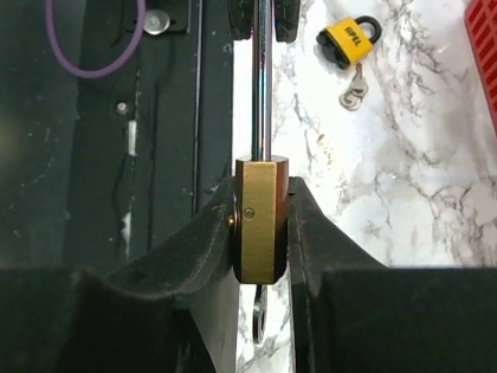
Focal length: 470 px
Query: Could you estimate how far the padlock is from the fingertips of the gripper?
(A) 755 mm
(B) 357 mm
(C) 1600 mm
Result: B
